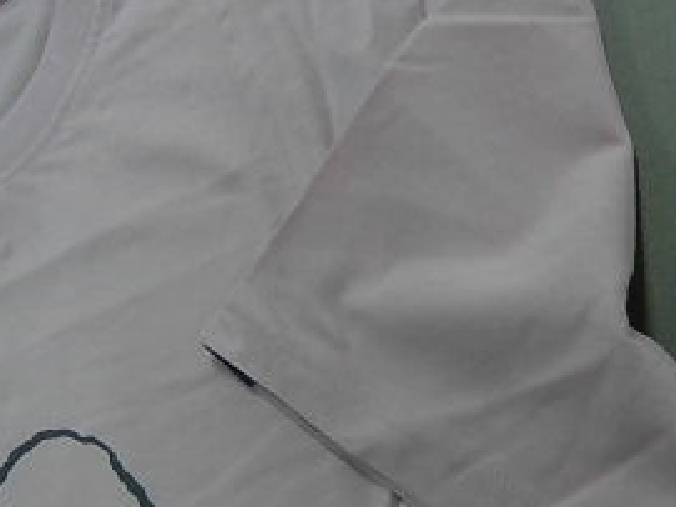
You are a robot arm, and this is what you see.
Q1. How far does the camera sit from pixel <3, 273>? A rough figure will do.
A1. It's 0.39 m away.

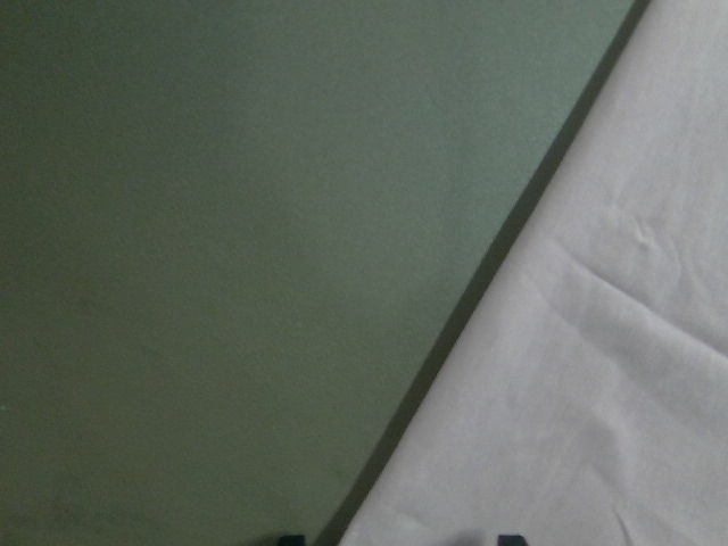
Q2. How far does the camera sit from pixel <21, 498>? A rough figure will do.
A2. It's 0.14 m away.

